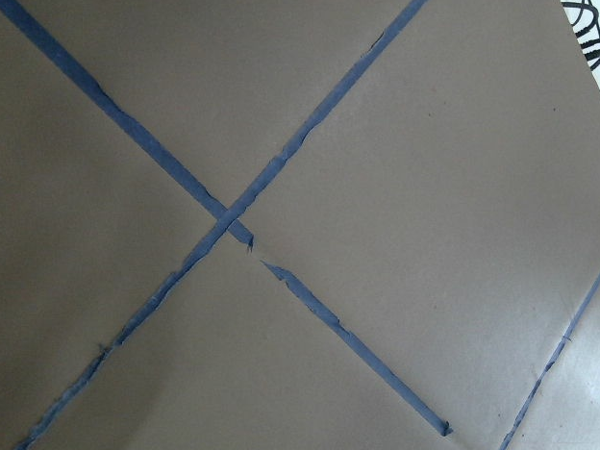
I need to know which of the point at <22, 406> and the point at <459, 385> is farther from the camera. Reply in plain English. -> The point at <459, 385>.
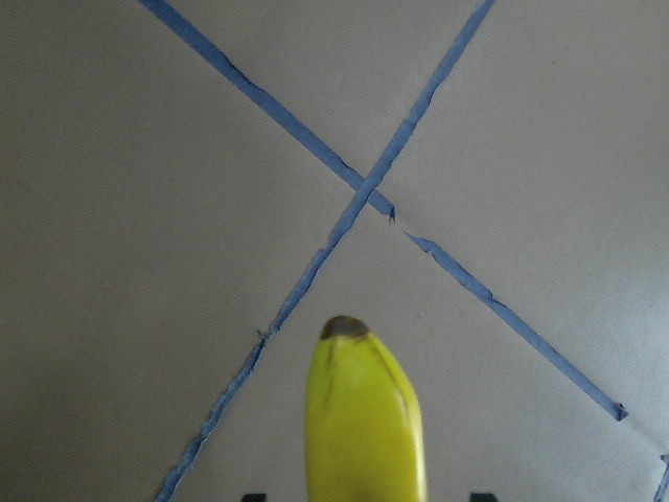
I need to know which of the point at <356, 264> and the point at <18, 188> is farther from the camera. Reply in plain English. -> The point at <356, 264>.
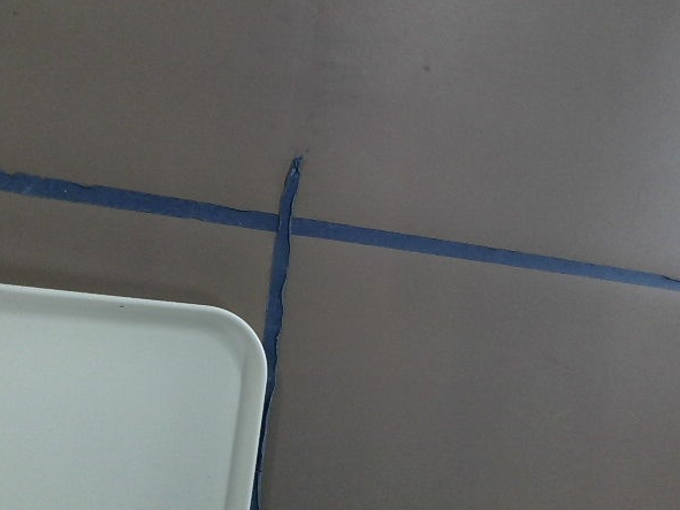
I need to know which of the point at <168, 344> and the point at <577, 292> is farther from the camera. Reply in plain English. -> The point at <577, 292>.
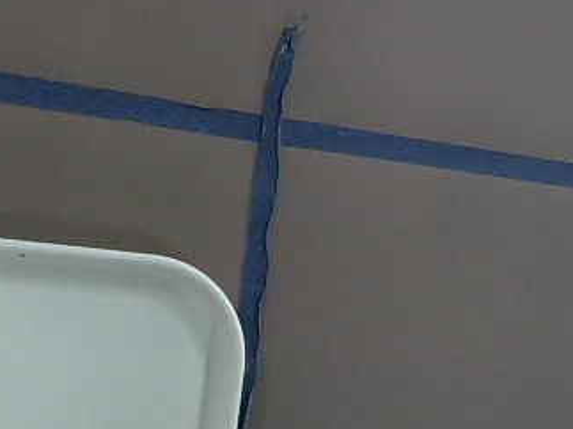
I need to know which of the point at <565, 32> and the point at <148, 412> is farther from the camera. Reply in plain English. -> The point at <565, 32>.
